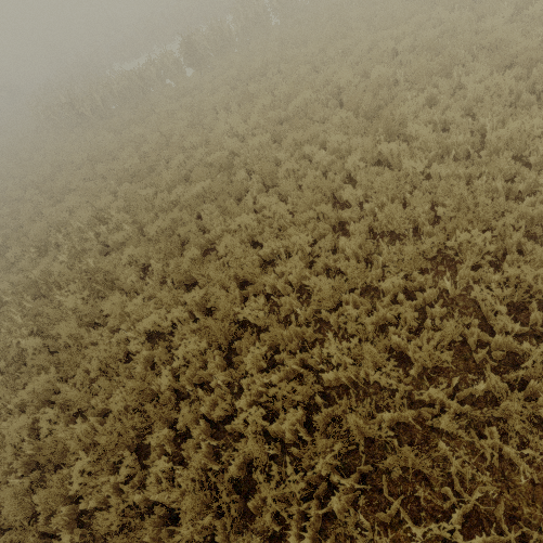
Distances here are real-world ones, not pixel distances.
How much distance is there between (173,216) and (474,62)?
340 inches

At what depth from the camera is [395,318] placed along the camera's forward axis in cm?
536

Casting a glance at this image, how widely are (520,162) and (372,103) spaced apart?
4.07m

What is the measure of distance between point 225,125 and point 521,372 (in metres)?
11.5

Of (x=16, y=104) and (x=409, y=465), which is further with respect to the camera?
(x=16, y=104)

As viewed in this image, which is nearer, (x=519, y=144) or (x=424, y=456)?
(x=424, y=456)

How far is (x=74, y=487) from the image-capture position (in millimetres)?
5193

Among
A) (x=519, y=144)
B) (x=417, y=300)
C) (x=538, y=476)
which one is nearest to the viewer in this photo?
(x=538, y=476)

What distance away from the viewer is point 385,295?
560 cm

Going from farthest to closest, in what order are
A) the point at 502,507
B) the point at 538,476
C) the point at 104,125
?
the point at 104,125 → the point at 538,476 → the point at 502,507

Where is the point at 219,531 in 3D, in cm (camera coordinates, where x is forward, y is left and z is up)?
(430, 62, -317)

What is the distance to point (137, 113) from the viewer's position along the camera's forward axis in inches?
674

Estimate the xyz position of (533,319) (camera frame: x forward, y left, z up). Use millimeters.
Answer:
(4414, -3466, -626)

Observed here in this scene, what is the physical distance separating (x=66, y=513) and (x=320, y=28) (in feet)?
59.8

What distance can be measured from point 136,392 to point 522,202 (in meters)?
7.57

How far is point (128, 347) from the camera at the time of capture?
22.7 feet

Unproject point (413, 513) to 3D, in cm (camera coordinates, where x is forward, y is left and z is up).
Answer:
(380, -159, -268)

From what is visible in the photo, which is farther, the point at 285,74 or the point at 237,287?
the point at 285,74

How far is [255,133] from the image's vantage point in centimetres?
1160

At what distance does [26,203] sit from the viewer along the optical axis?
48.4 ft

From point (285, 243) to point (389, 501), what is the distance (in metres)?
4.33

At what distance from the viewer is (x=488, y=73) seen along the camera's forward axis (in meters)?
7.82
